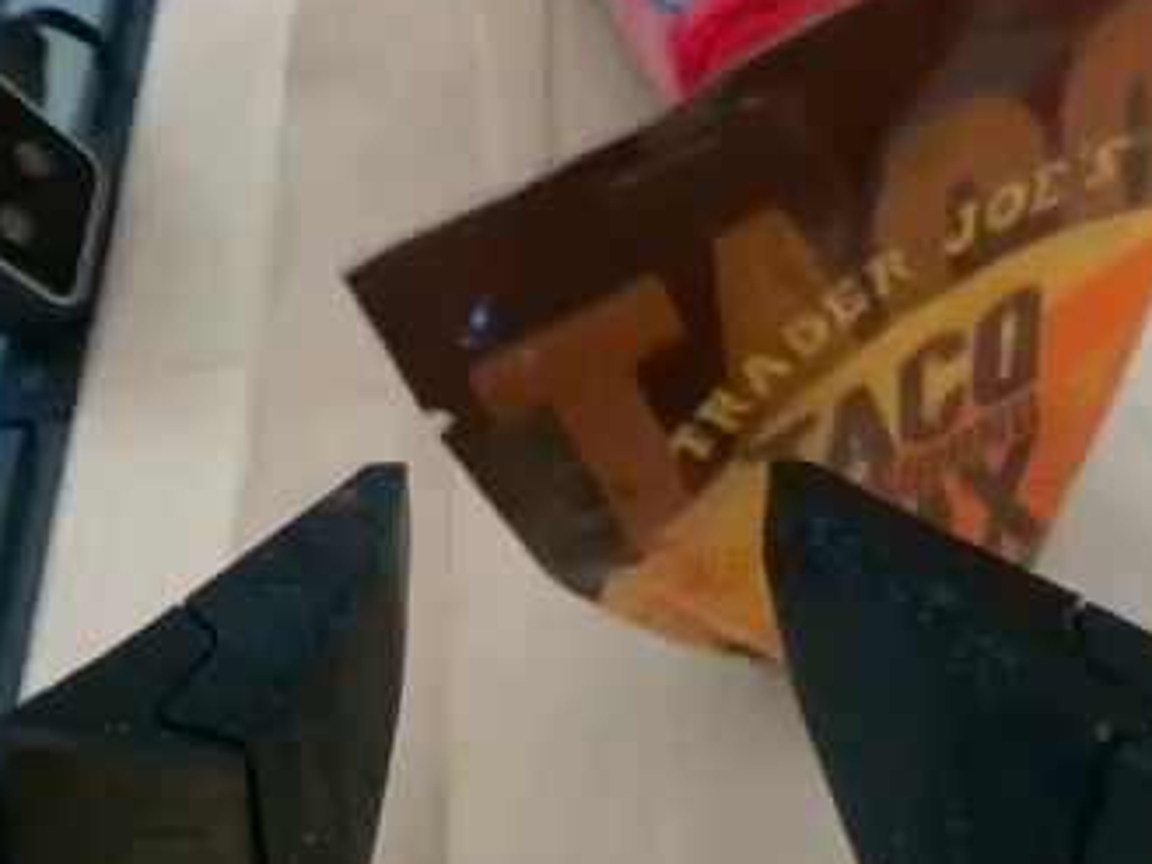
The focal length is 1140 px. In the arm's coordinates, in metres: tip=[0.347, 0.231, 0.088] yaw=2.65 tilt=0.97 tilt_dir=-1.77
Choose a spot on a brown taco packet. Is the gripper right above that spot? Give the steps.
Brown taco packet: pixel (856, 379)
Where the gripper would land: (585, 506)
Gap right in the image ≈ 0.027 m
Gap up in the image ≈ 0.012 m
Image right, in the arm's axes = (cos(yaw), sin(yaw)) = (cos(2.65), sin(2.65)) = (-0.882, 0.472)
Image up, in the arm's axes = (-sin(yaw), cos(yaw)) = (-0.472, -0.882)
Move = gap right × image right + gap up × image up = 0.027 × (-0.882, 0.472) + 0.012 × (-0.472, -0.882) = (-0.029, 0.002) m
Target = tip + move = (0.347, 0.231) + (-0.029, 0.002) = (0.318, 0.233) m
Distance to move = √((-0.029)² + 0.002²) = 0.029 m
Lined up (within 0.02 m)? 0.029 ≥ 0.02, so no
